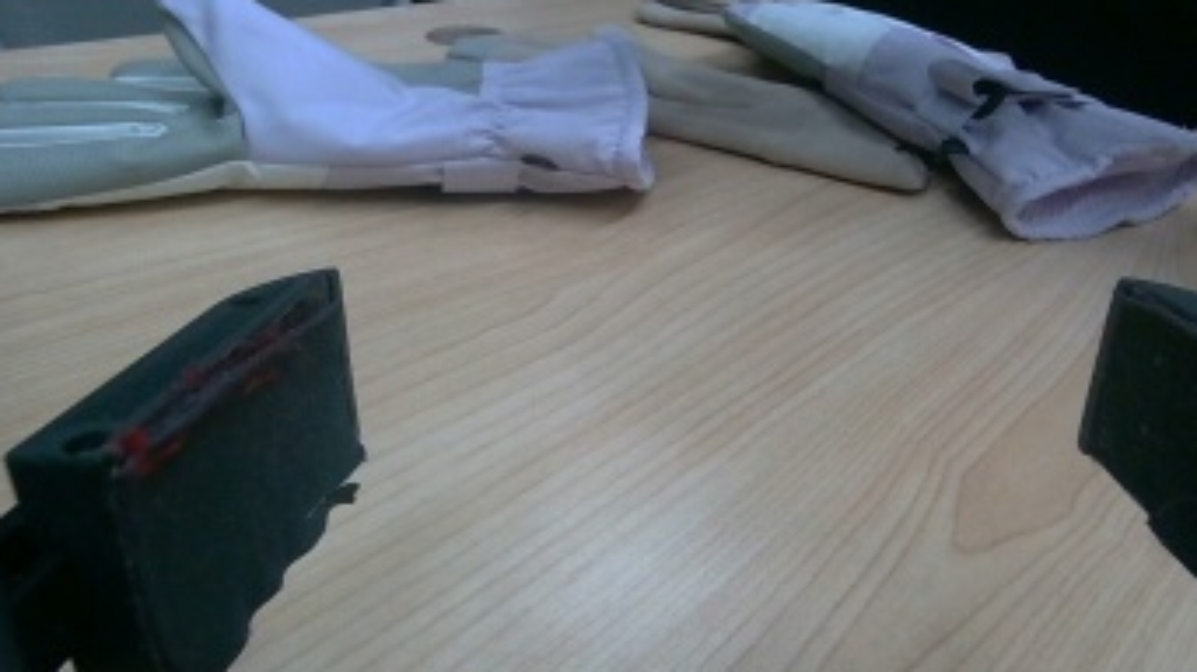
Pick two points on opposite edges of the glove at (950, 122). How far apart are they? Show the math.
Physical size ≈ 22.3 cm
Endpoints: (743, 40), (1169, 209)
Apparent size = sqrt((1169 - 743)^2 + (209 - 40)^2) = 458 px
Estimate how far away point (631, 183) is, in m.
0.268
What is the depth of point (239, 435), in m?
0.067
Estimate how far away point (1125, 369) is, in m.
0.084
